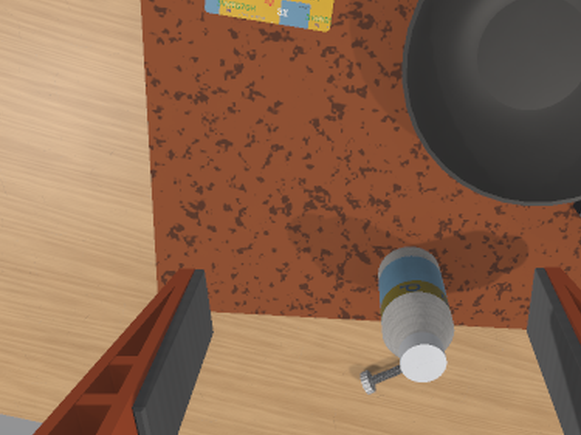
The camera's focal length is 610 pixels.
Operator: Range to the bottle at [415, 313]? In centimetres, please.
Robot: 40.3 centimetres
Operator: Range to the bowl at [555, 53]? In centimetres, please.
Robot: 39.8 centimetres
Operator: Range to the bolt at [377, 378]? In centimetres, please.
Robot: 52.1 centimetres
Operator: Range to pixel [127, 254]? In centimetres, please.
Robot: 50.6 centimetres
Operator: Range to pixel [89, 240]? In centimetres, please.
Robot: 50.4 centimetres
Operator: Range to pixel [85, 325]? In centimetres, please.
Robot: 54.0 centimetres
